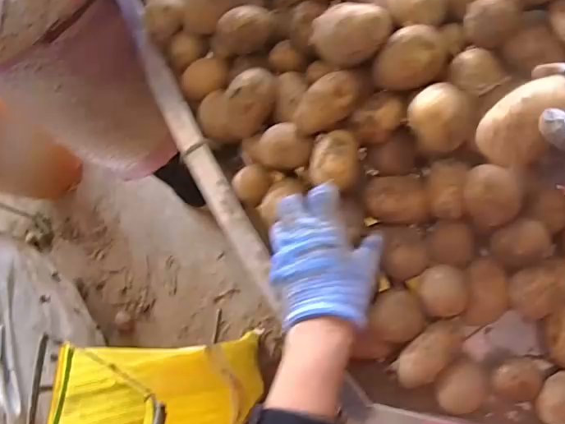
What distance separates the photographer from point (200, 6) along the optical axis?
55.8 centimetres

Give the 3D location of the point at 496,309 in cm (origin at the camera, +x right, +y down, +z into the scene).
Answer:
(20.4, 9.4, 44.8)

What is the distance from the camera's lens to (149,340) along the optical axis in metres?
1.556

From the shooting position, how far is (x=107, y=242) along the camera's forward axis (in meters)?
1.699

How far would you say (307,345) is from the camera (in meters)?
0.386

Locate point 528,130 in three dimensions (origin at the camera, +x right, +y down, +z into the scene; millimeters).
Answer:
(155, -56, 296)

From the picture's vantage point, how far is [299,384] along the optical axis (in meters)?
0.358

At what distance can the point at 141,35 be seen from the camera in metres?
0.618

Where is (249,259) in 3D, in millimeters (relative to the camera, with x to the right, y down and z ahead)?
(-34, 45, 505)

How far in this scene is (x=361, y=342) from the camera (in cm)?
47.1

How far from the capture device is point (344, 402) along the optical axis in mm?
468

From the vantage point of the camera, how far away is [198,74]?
1.951 feet
